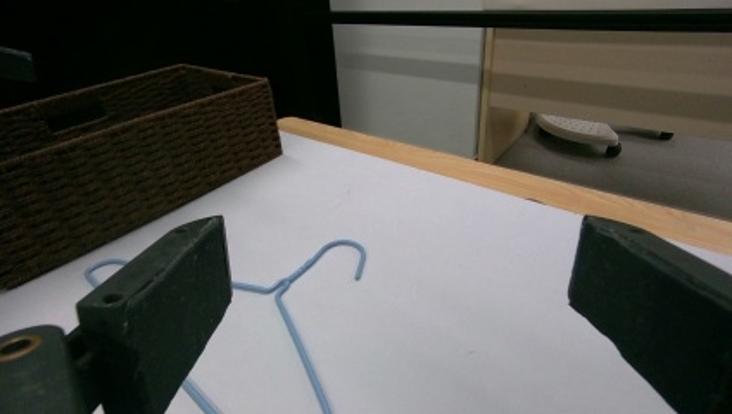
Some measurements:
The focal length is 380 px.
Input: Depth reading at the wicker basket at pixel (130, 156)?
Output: 42.1 cm.
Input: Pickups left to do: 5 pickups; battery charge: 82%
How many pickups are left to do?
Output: 5 pickups
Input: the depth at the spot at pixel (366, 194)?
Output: 47.1 cm.
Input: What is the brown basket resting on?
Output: The brown basket is resting on the white surface of the table.
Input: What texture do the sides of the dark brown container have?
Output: A woven texture
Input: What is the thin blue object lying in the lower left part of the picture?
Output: It is a blue clothes hanger.
